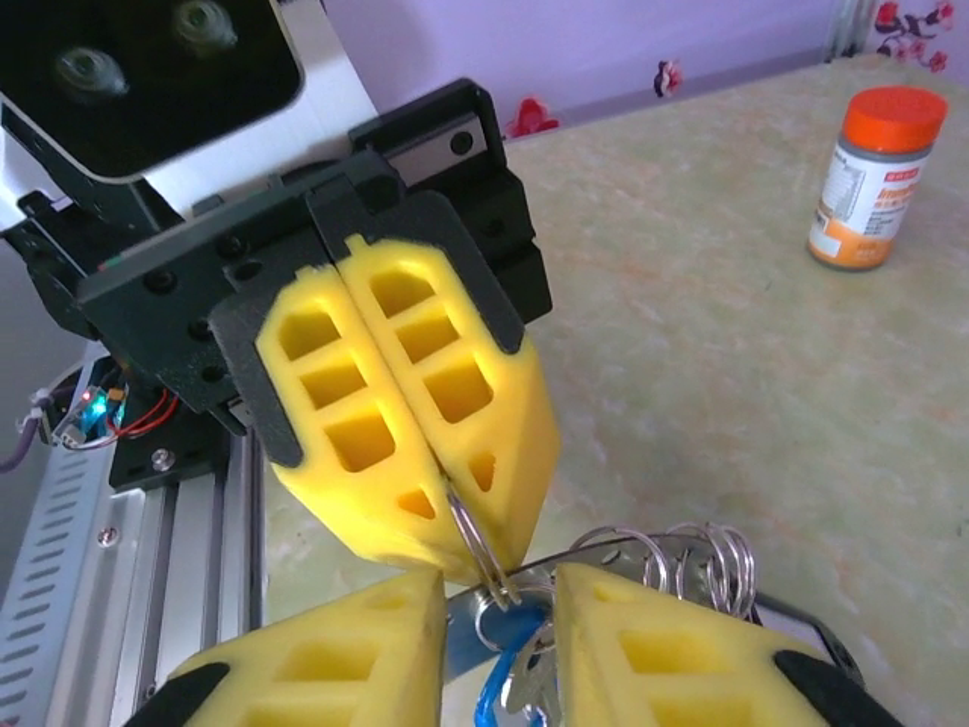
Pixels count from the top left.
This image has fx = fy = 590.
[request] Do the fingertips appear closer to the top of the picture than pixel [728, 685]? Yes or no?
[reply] Yes
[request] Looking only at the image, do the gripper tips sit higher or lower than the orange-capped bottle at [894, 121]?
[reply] Lower
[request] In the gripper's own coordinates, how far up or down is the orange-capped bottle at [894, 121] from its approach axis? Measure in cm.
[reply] 5.8 centimetres up
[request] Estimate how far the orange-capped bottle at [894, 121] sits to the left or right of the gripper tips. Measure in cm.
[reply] 23.4 centimetres right
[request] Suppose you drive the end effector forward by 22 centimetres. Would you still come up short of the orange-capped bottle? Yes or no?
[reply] Yes
